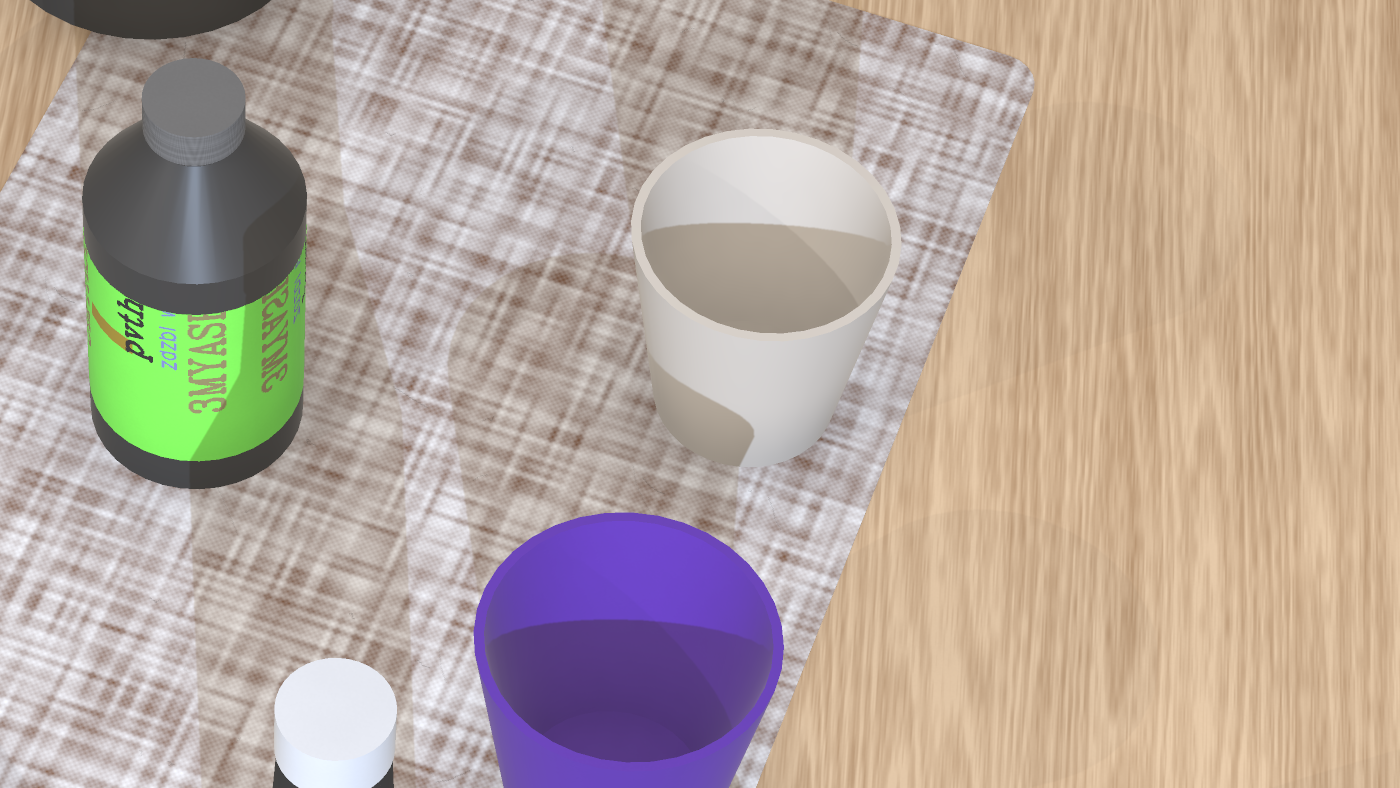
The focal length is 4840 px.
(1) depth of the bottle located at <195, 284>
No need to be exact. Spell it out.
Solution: one hundred forty-two centimetres
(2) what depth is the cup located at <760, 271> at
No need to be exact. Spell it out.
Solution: one hundred fifty-four centimetres
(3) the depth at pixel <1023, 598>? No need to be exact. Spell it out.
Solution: one hundred fifty centimetres
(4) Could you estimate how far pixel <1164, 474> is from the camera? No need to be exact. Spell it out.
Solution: one hundred fifty-four centimetres
